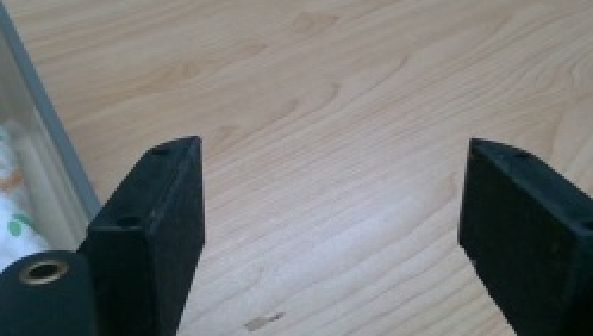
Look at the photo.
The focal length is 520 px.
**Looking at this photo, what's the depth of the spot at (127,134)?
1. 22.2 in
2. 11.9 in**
2.

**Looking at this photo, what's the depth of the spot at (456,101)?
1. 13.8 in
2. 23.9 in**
1.

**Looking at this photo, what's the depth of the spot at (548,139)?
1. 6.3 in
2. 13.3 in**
2.

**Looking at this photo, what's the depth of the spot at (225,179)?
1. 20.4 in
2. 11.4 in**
2.

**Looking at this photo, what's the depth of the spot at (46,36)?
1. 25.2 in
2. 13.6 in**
2.

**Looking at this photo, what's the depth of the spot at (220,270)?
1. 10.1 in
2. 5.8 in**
1.

